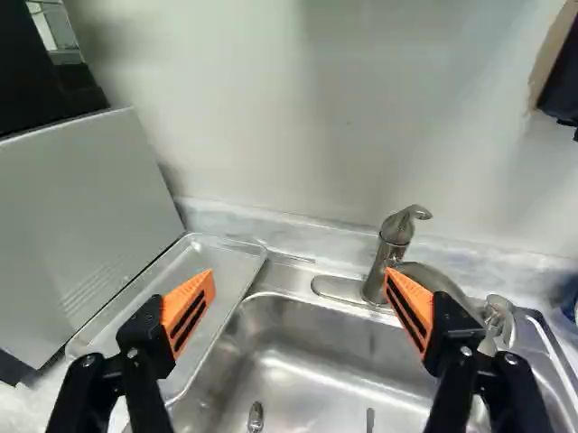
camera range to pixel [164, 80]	0.406 metres
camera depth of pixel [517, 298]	0.434 metres
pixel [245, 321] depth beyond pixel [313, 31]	0.129 metres
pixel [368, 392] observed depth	0.470 metres
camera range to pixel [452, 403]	0.083 metres
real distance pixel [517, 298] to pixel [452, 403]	0.532 metres
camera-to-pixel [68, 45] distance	0.311 metres
